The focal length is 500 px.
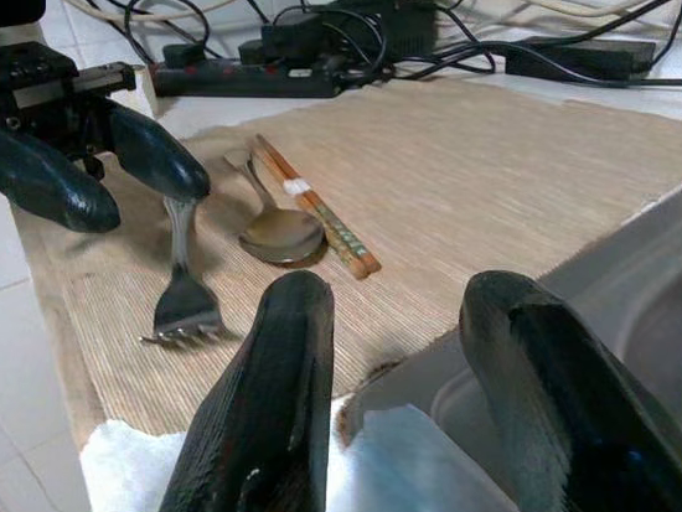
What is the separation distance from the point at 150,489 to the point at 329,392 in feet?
0.297

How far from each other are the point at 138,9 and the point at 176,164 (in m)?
0.570

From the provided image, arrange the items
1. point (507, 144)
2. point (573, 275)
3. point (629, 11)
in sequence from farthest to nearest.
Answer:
point (629, 11)
point (507, 144)
point (573, 275)

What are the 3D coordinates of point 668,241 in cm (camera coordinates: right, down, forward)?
(15.7, -0.7, 23.4)

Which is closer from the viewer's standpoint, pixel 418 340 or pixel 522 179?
pixel 418 340

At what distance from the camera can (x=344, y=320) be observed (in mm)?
201

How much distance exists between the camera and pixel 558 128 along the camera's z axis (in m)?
0.377

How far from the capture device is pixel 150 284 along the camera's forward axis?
0.768 feet

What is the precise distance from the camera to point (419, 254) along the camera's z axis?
0.782 ft

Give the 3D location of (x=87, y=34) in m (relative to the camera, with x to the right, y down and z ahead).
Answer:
(-0.319, -0.280, 0.638)

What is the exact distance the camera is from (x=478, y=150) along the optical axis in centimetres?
35.1

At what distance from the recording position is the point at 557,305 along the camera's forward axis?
8.0cm

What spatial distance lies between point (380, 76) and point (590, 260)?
389 mm

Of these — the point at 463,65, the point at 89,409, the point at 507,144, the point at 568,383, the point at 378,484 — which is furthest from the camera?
the point at 463,65

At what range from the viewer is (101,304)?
0.733 ft

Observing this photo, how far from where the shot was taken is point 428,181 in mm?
312

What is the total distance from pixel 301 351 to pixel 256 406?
1.1 cm

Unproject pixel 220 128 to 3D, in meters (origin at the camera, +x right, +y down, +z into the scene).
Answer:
(-0.109, -0.115, 0.454)

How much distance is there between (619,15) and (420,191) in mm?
345

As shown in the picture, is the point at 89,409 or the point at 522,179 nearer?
the point at 89,409

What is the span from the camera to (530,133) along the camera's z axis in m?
0.372

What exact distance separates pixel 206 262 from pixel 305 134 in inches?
8.00

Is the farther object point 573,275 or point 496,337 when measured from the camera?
point 573,275
